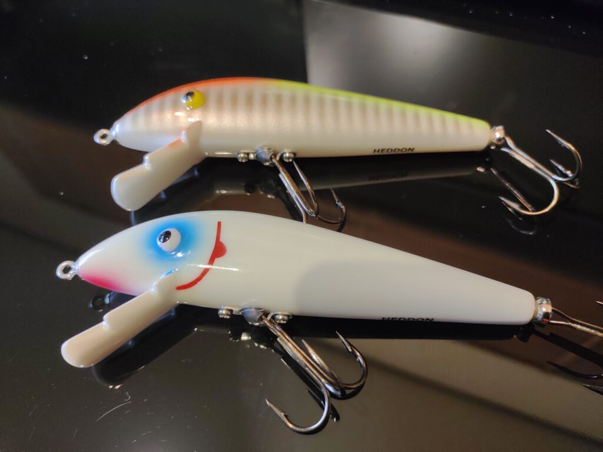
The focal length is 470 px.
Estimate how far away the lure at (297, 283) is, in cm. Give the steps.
Edge pixels: (56, 273), (602, 334)
Actual span ~ 13.9 cm
Apparent span = sqrt((602 - 56)**2 + (334 - 273)**2) = 549 px
Distance = focal length * actual span / apparent span = 470 * 13.9 / 549 = 11.9 cm
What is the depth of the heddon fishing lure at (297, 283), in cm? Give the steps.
Edge pixels: (56, 273), (602, 334)
Actual span ~ 13.9 cm
Apparent span = sqrt((602 - 56)**2 + (334 - 273)**2) = 549 px
Distance = focal length * actual span / apparent span = 470 * 13.9 / 549 = 11.9 cm
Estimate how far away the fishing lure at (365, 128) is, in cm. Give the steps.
Edge pixels: (94, 141), (577, 150)
Actual span ~ 15.1 cm
Apparent span = sqrt((577 - 94)**2 + (150 - 141)**2) = 483 px
Distance = focal length * actual span / apparent span = 470 * 15.1 / 483 = 14.7 cm
